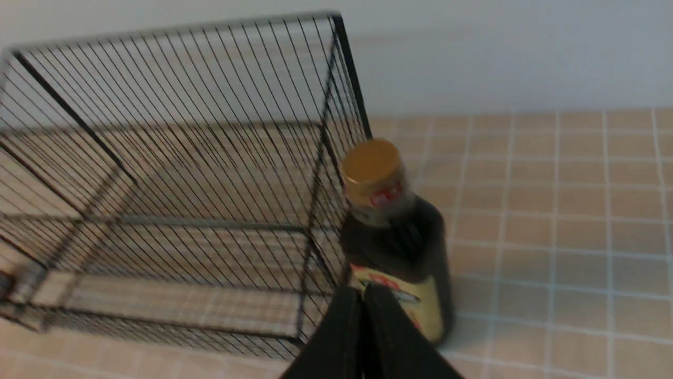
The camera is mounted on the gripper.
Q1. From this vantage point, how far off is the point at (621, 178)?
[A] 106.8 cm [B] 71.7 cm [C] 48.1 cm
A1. [C]

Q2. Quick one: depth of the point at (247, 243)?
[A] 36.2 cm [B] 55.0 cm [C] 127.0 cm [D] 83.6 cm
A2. [B]

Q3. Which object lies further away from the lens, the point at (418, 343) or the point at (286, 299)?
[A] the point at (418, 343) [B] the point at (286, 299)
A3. [B]

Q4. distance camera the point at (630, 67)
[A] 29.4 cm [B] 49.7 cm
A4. [B]

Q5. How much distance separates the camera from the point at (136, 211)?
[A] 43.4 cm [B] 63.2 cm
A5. [B]

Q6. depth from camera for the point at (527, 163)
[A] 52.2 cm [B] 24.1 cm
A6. [A]

